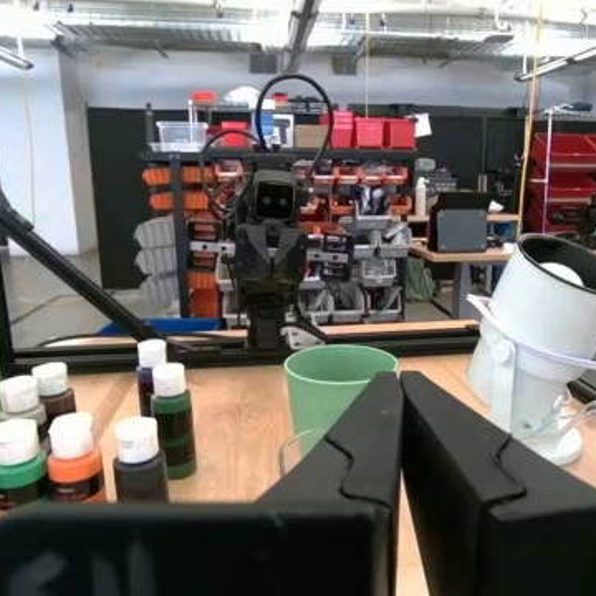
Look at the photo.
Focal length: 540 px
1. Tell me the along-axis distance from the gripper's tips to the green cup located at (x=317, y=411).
I'd say 22.7 cm.
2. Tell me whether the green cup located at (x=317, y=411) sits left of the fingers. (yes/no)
Yes.
